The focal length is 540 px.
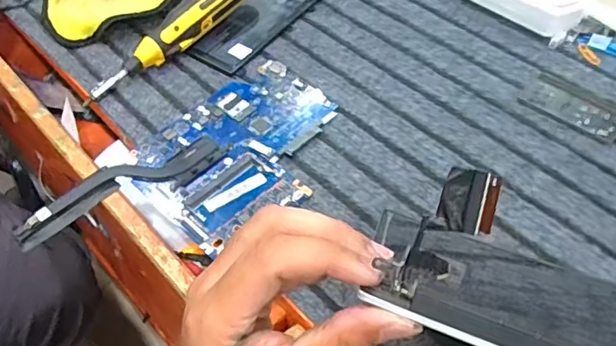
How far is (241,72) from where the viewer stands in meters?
0.522

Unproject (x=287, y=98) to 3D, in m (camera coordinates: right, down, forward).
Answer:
(-0.021, -0.068, 0.502)

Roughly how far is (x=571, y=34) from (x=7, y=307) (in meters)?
0.647

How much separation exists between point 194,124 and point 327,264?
0.289m

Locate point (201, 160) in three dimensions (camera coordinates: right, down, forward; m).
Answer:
(-0.091, -0.011, 0.451)

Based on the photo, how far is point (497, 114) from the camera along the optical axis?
1.668ft

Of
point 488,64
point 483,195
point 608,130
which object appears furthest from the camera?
point 488,64

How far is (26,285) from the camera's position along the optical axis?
563 millimetres

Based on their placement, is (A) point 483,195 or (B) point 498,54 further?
(B) point 498,54

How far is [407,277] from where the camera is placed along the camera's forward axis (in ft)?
0.722

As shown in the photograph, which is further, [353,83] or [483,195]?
[353,83]

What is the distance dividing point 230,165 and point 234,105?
69 mm

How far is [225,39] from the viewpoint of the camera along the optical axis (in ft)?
1.801

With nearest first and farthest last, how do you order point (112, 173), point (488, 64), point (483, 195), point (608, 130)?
1. point (483, 195)
2. point (112, 173)
3. point (608, 130)
4. point (488, 64)

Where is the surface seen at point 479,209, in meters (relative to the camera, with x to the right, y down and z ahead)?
(0.060, 0.013, 0.208)

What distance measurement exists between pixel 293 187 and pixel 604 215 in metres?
0.232

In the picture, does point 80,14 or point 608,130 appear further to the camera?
point 80,14

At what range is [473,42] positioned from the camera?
0.571 meters

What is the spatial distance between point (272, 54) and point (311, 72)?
0.045m

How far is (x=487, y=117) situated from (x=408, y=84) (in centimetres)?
7.4

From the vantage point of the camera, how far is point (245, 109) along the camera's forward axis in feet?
1.608

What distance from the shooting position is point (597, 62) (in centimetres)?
56.0

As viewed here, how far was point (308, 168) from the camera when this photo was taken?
455mm
